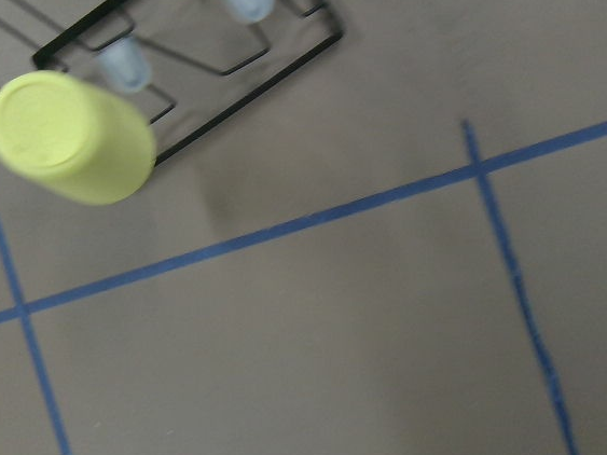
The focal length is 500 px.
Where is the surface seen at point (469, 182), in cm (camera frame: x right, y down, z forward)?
(12.5, -3.4, 37.5)

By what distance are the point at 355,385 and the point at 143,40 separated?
32.7 cm

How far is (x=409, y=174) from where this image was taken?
0.38 metres

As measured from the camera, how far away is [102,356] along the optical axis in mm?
429

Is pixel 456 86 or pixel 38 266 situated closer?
pixel 456 86

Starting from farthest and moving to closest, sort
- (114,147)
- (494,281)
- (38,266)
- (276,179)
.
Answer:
(38,266), (276,179), (494,281), (114,147)

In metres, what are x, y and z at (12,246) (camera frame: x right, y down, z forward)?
(-0.254, 0.016, 0.442)

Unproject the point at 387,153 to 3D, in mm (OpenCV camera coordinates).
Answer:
(65, -57, 385)

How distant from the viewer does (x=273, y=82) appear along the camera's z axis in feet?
1.30

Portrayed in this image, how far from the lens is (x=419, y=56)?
380 millimetres

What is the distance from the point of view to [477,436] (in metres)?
0.38

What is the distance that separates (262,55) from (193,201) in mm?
128

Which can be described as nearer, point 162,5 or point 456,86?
point 456,86

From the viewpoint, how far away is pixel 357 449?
1.288 feet

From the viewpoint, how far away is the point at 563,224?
364 mm

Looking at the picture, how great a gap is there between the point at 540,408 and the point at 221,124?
1.076ft

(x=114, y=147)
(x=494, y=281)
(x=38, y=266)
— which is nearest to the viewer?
(x=114, y=147)

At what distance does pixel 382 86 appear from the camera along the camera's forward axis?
0.39 metres

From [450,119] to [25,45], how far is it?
14.11 inches

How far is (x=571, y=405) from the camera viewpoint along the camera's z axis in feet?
1.20

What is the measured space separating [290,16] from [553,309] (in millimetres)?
298

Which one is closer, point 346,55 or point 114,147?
point 114,147

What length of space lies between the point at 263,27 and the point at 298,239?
169mm
